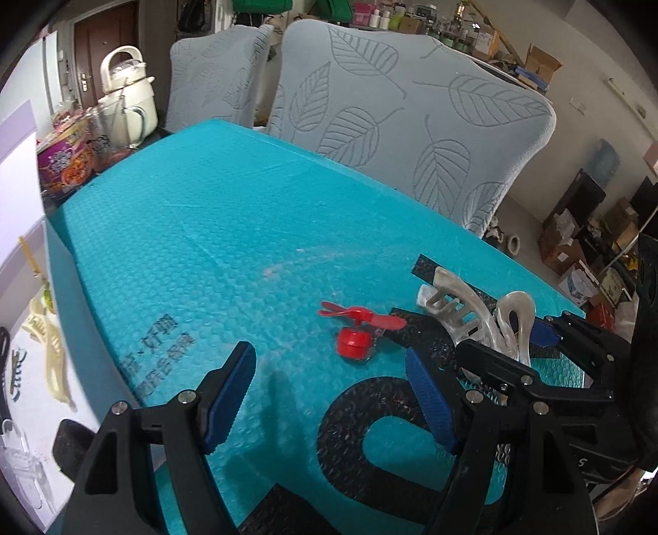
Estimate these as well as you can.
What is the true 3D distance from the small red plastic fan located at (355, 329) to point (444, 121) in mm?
About 324 mm.

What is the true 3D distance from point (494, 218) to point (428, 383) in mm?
About 1784 mm.

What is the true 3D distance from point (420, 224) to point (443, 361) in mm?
About 129 mm.

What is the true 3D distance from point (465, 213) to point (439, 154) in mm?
About 93 mm.

